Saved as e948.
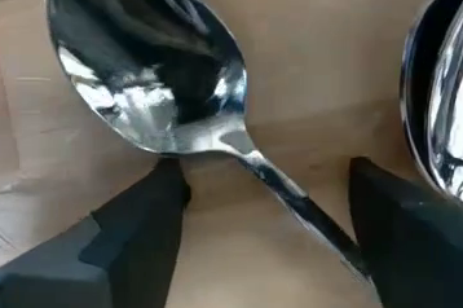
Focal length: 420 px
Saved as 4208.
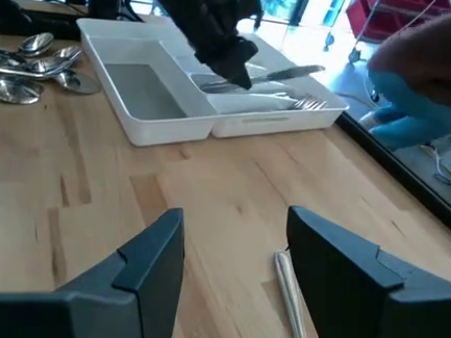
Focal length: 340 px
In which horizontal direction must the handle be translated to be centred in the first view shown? left
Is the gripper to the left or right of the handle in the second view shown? left
